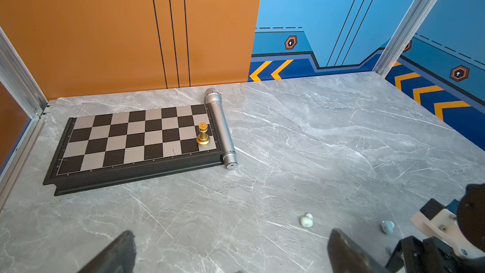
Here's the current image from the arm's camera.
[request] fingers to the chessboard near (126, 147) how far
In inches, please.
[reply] 14.5
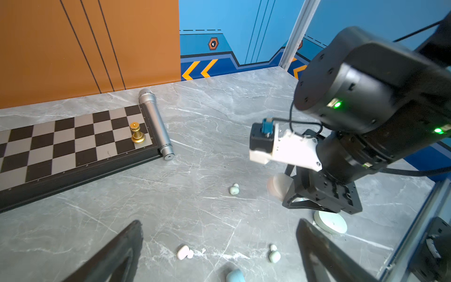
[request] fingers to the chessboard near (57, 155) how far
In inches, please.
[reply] 15.3
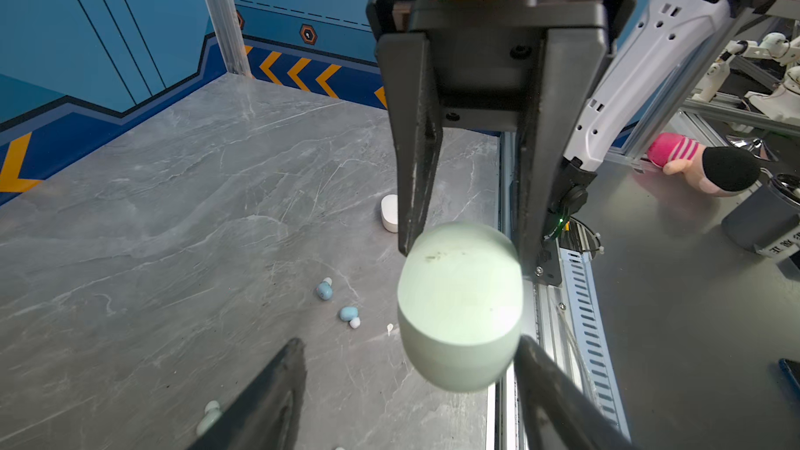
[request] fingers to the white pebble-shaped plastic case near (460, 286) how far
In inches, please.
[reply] 1.1
